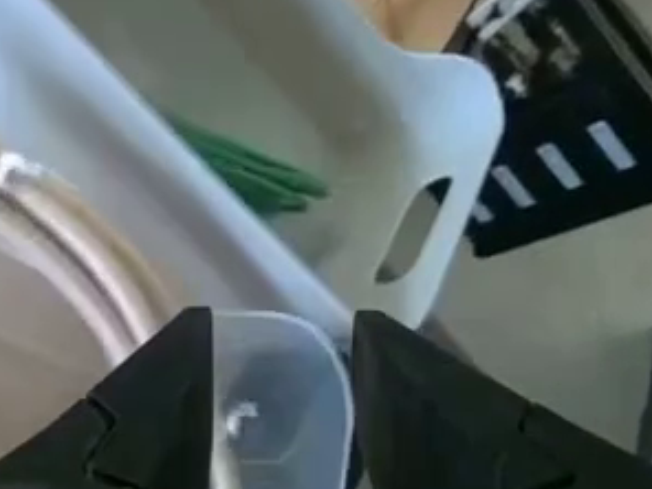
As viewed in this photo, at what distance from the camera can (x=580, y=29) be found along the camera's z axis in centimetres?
56.7

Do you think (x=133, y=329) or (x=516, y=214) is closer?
(x=133, y=329)

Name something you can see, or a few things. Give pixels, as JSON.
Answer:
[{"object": "green cable", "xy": [254, 168]}]

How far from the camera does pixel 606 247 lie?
97.08 inches

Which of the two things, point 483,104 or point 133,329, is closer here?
point 133,329

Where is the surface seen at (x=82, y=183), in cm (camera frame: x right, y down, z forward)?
(-7.5, -1.9, 21.0)

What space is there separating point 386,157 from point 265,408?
0.145m

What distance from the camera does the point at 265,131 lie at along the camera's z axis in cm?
30.5

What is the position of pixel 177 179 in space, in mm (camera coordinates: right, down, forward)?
(-39, -17, 185)

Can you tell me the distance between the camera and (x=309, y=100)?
317 millimetres

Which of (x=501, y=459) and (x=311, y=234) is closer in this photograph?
(x=501, y=459)

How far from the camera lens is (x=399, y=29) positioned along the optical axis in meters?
0.417

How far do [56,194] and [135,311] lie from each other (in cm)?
3.2

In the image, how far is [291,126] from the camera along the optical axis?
0.316 m

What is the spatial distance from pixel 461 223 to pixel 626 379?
225.5 centimetres

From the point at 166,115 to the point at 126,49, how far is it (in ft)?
0.107

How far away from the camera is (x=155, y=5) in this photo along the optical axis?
0.286 meters

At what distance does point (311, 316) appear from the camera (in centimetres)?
19.9
